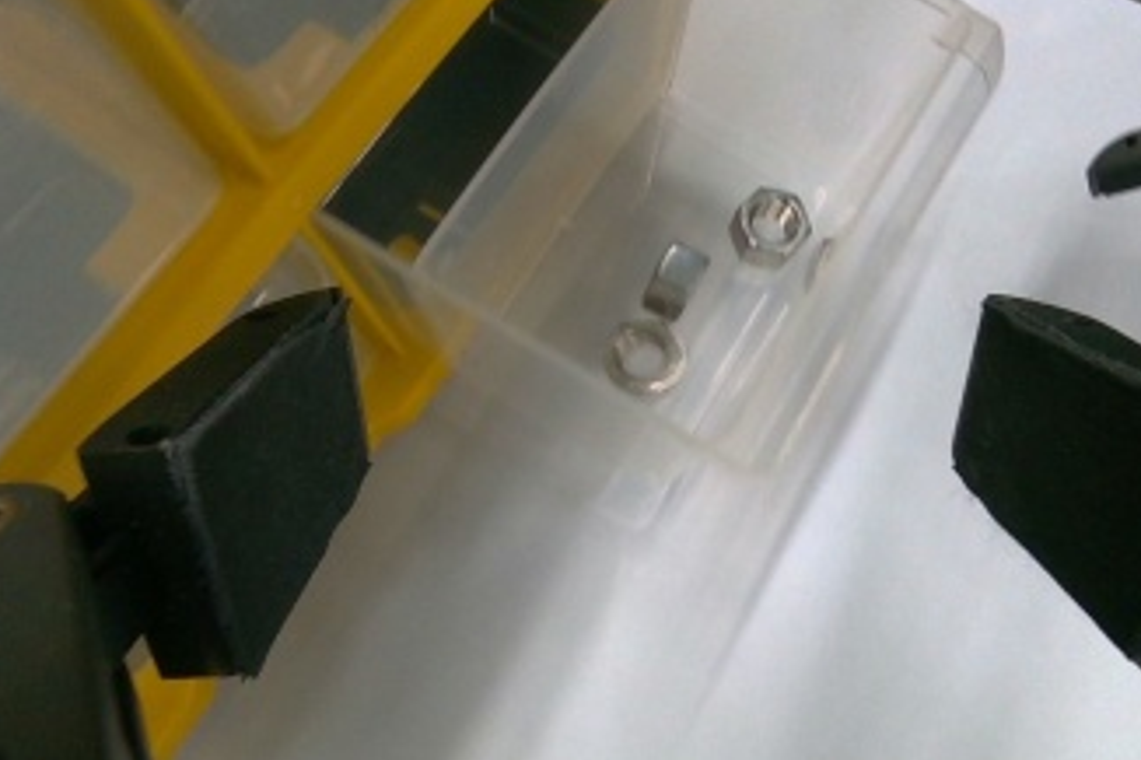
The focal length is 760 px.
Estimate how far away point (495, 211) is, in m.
0.192
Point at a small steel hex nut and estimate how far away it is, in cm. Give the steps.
Location: (771, 222)
Opposite edges: (771, 190), (771, 264)
Size in pixels = 264 − 190 = 74 px
Physical size ≈ 2.3 cm
Distance from the camera = focal length × physical size / size in pixels = 760 × 2.3 / 74 = 23.6 cm
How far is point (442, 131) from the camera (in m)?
0.242
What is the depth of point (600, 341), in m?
0.251
